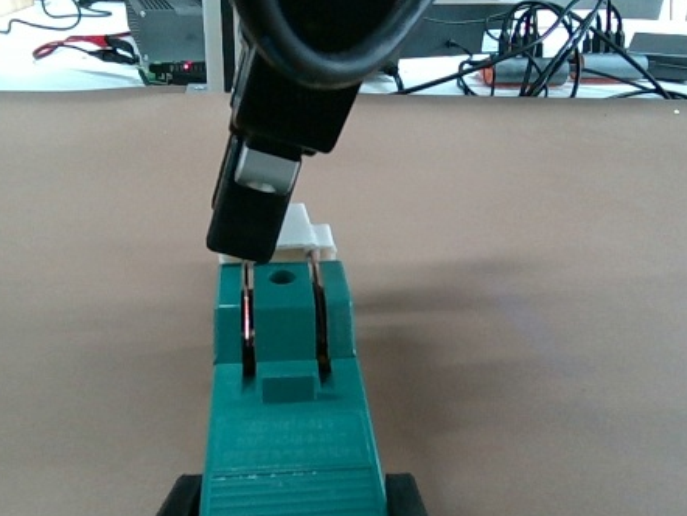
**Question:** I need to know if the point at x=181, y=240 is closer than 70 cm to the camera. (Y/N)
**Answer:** Y

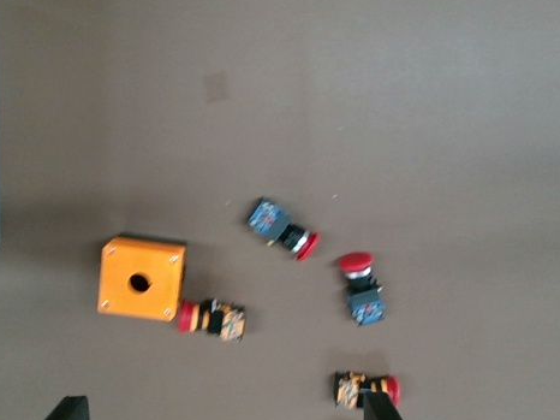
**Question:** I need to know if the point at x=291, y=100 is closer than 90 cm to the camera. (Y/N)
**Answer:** Y

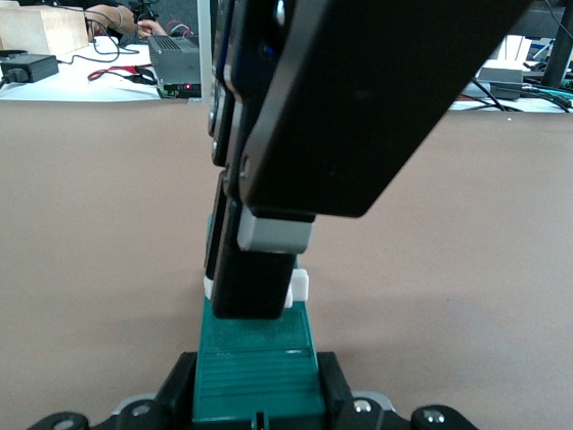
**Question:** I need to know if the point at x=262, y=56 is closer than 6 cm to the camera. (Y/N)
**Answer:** N

